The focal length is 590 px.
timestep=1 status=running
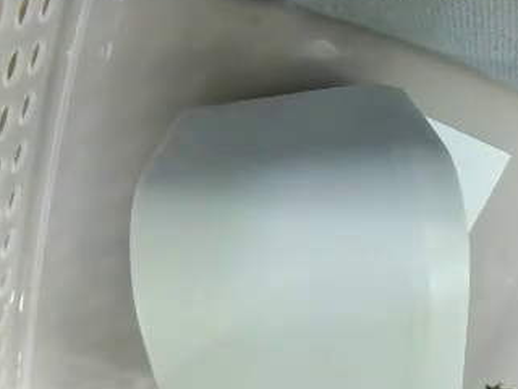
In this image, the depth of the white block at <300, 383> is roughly 0.085 meters.
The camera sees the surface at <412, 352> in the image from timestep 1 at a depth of 0.082 meters.
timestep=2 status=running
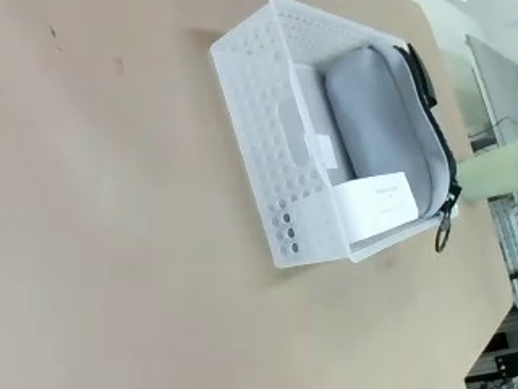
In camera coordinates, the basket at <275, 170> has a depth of 0.453 meters.
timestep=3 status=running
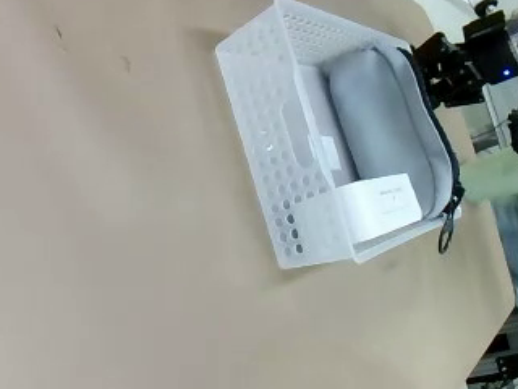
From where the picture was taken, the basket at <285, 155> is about 0.447 meters away.
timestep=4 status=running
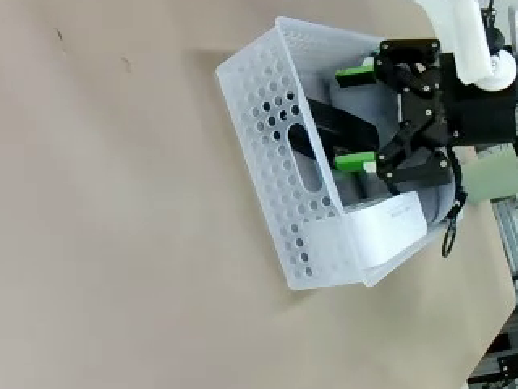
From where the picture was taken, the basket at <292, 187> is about 0.450 meters away.
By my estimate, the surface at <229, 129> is 0.472 meters from the camera.
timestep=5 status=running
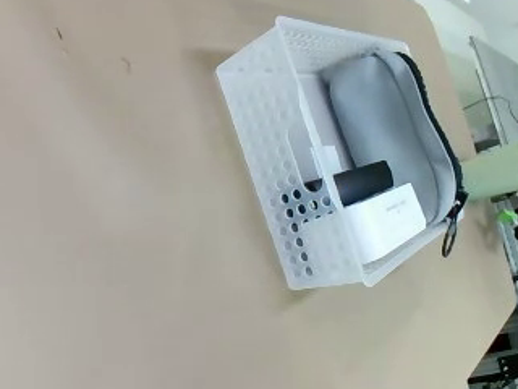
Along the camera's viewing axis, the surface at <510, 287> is 1.007 meters out.
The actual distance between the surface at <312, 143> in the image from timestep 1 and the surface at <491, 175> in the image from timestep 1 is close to 0.080 meters.
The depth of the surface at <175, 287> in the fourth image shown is 0.375 meters.
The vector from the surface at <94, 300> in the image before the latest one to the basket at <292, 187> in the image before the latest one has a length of 0.187 meters.
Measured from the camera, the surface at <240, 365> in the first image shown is 0.085 meters away.
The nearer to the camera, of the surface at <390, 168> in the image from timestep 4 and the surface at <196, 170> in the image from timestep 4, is the surface at <196, 170> in the image from timestep 4.
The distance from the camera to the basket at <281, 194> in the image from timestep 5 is 0.458 meters.
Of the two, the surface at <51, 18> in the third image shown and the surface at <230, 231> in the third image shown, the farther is the surface at <230, 231> in the third image shown.
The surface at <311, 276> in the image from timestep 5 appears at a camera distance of 0.457 meters.
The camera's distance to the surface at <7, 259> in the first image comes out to 0.144 meters.
